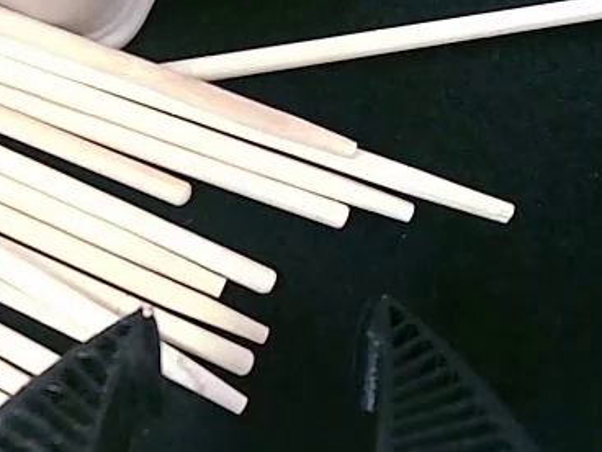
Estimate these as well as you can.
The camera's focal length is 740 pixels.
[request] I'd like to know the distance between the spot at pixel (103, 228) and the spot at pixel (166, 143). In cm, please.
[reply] A straight line from the spot at pixel (103, 228) to the spot at pixel (166, 143) would be 2.3 cm long.
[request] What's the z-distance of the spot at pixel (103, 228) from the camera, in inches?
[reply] The distance from the camera to the spot at pixel (103, 228) is 6.0 in.
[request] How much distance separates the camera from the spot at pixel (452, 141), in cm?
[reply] In this image, the depth of the spot at pixel (452, 141) is roughly 17.6 cm.
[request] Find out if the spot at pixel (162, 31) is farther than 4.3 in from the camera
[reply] Yes.
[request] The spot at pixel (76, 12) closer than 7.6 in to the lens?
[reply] Yes.
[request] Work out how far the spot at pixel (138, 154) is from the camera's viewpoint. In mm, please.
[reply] In this image, the depth of the spot at pixel (138, 154) is roughly 157 mm.
